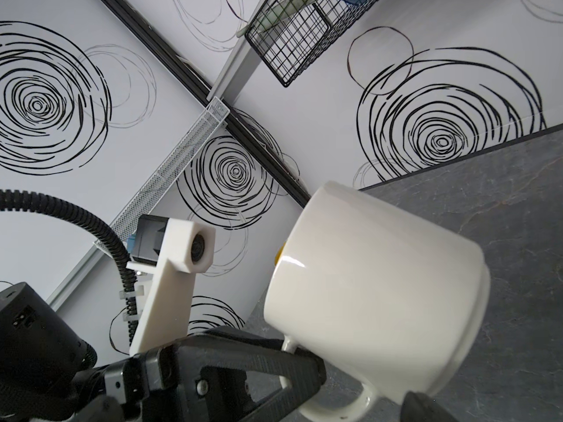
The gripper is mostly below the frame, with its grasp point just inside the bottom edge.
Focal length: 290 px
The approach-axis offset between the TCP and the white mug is 35 mm.
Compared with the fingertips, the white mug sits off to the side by 47 mm right.
